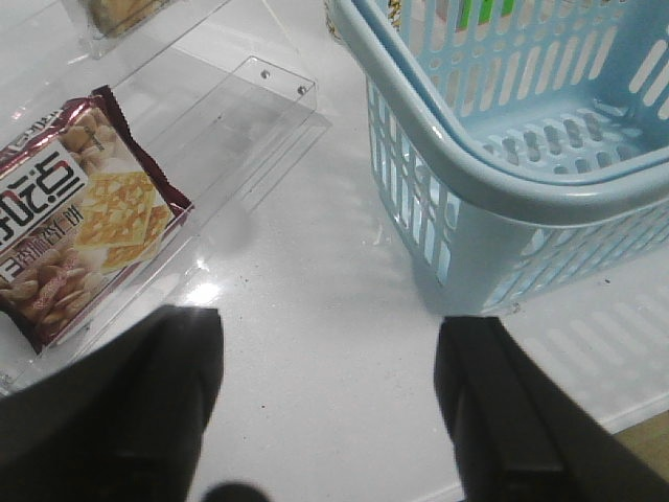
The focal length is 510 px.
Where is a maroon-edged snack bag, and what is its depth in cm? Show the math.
Pixel: (89, 206)
Endpoints: (11, 142), (117, 281)
Span in the image = sqrt((117 - 11)^2 + (281 - 142)^2) = 175 px
True span ≈ 11.6 cm
Depth = focal length * true span / span in the image = 510 * 11.6 / 175 = 33.8 cm
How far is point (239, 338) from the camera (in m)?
0.373
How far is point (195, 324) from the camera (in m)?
0.106
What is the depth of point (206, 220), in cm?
43.5
